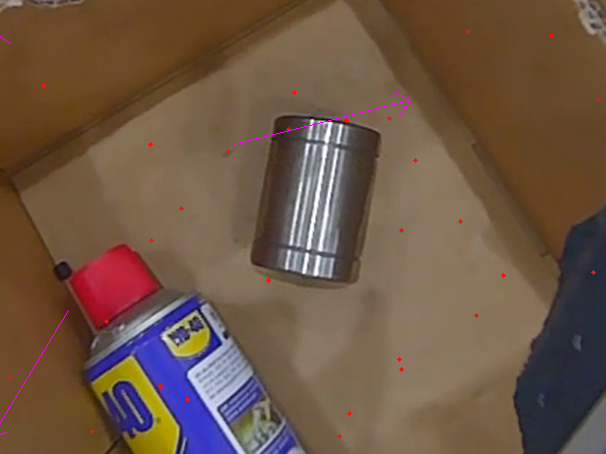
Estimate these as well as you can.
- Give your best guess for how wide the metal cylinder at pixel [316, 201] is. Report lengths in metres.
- ~0.048 metres.
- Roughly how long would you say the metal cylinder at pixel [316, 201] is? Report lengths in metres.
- ~0.074 metres.
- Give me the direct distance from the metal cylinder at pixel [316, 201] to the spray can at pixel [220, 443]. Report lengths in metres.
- ~0.108 metres.
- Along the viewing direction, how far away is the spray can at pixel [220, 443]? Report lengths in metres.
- ~0.269 metres.
